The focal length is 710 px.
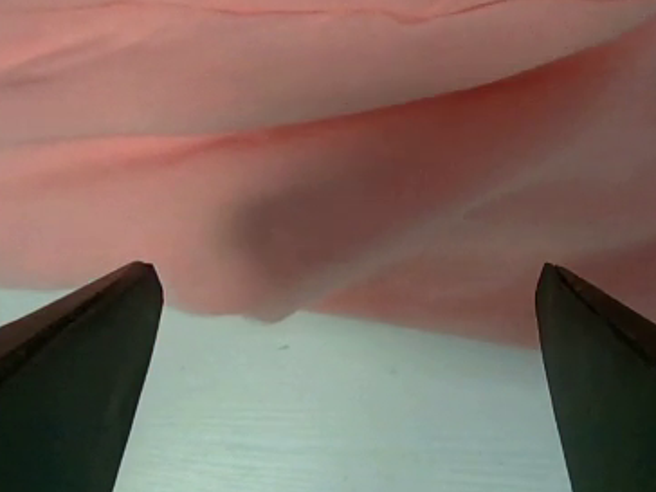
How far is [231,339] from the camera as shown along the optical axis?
0.793 ft

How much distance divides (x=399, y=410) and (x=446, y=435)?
1.8 centimetres

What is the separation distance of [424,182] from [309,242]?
1.65 inches

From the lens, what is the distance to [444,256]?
19.7cm

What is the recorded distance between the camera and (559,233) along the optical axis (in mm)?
182

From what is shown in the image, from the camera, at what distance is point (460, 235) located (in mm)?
192

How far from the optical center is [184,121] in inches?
7.88

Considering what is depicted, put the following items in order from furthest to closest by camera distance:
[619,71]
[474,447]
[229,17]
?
[474,447]
[229,17]
[619,71]

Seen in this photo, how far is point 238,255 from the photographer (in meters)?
0.220

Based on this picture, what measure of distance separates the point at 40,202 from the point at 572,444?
0.595 ft

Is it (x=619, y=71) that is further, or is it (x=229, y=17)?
(x=229, y=17)

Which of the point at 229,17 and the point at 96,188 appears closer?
the point at 229,17

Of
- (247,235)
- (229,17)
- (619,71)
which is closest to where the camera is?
(619,71)

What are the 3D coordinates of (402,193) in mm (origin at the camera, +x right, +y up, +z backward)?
(20, 14, -190)

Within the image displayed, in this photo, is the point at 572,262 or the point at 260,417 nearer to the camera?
the point at 572,262

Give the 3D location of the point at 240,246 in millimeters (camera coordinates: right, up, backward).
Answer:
(-26, 0, -218)

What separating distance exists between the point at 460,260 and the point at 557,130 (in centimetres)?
4.7

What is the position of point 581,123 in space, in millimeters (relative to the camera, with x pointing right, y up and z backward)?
(61, 29, -165)

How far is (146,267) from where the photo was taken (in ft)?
0.480

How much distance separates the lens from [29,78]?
0.686 feet

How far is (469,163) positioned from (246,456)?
0.154 m

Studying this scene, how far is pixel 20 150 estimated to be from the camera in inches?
8.86
